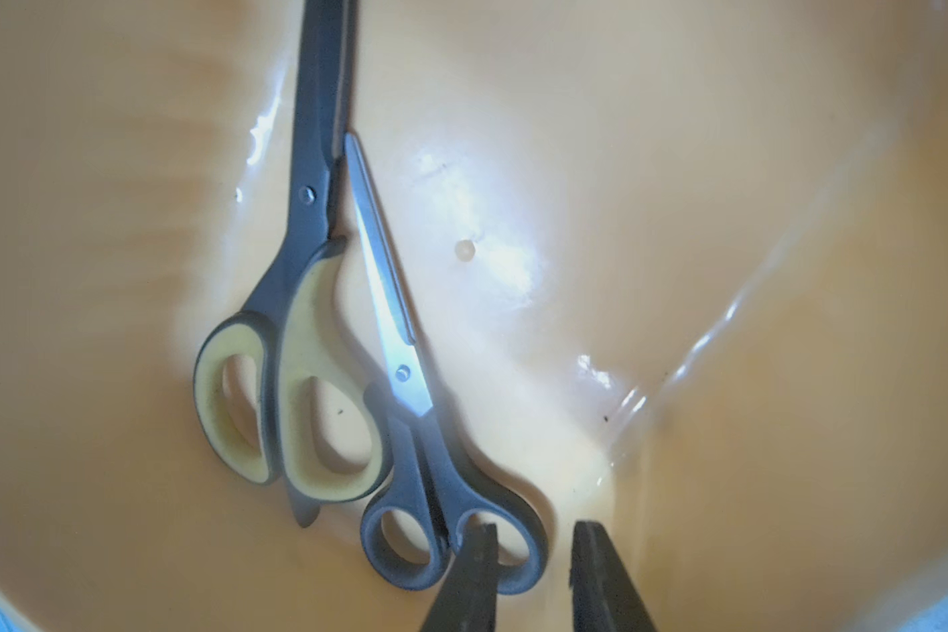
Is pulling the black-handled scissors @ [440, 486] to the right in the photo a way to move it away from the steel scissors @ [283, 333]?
Yes.

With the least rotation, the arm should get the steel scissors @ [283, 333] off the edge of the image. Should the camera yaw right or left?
Right.

